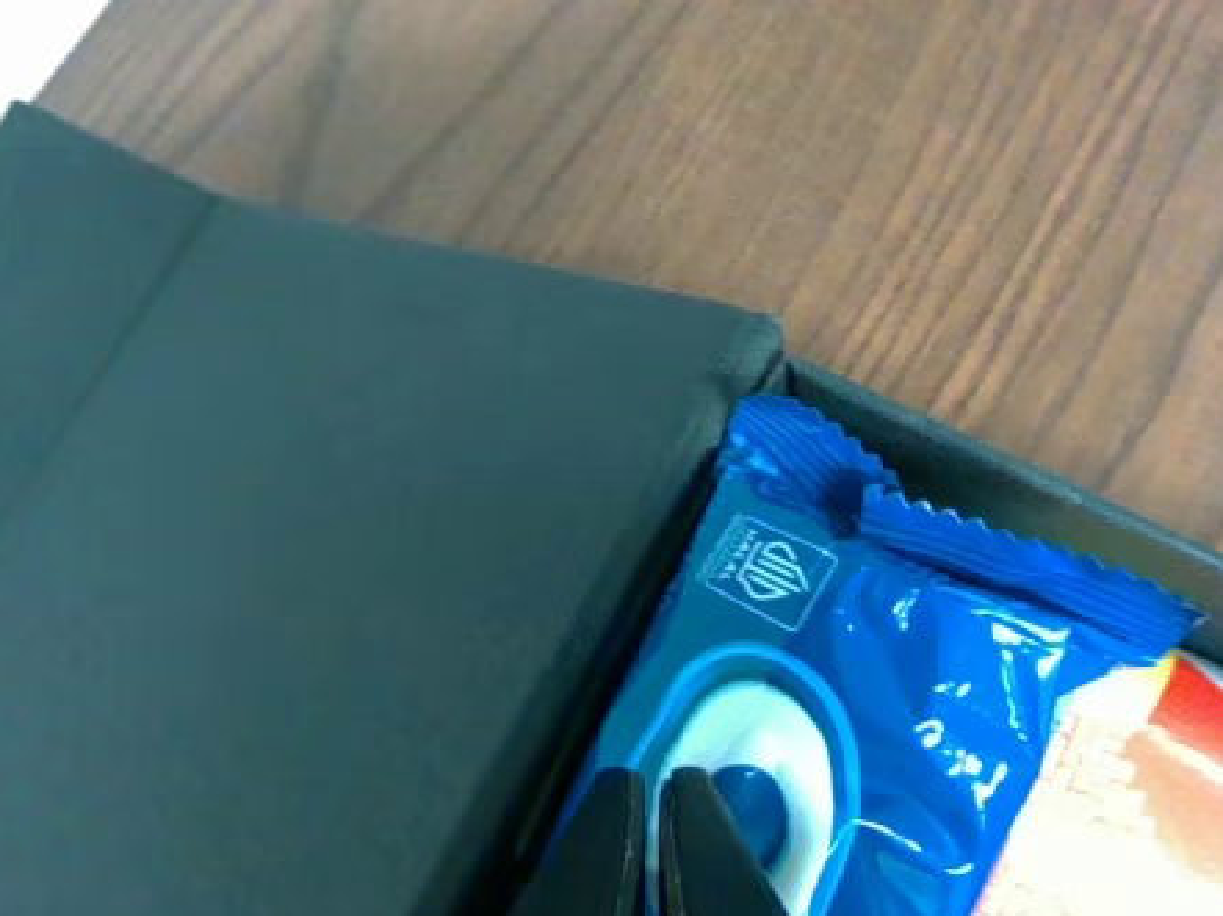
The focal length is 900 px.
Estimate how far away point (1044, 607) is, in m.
0.100
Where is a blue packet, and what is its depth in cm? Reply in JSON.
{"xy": [875, 637], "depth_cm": 9.9}
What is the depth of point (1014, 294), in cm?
20.7
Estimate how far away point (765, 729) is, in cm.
9.7
